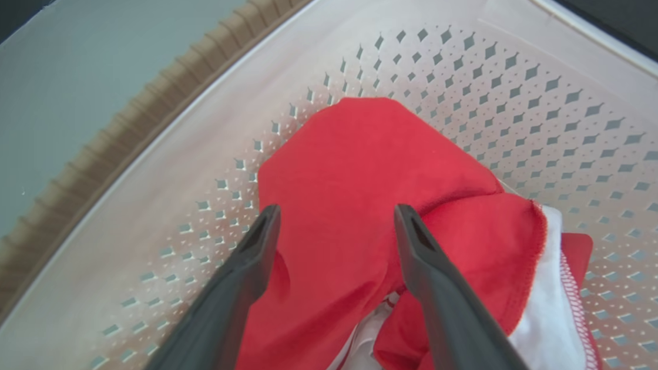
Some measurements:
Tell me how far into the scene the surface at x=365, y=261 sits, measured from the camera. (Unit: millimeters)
127 millimeters
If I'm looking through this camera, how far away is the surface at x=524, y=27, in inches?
5.4 inches
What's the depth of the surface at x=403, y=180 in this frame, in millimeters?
138 millimeters
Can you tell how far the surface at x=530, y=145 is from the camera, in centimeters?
17.7 centimeters
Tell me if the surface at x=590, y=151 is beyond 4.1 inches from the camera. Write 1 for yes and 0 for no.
1
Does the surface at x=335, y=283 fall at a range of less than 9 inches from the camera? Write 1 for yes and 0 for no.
1
